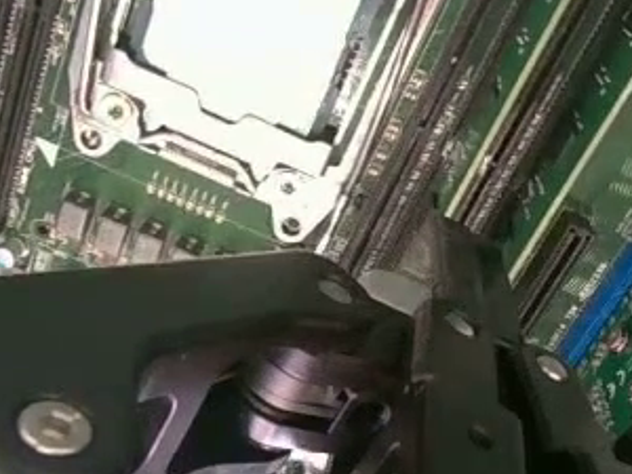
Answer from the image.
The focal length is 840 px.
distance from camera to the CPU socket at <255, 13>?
Approximately 19.9 cm
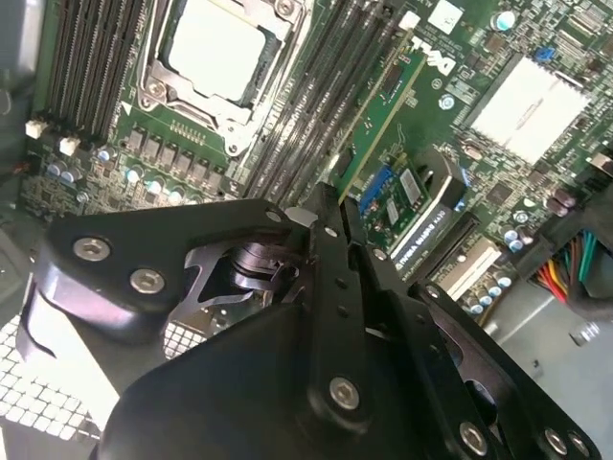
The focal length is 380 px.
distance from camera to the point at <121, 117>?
Approximately 22.5 cm
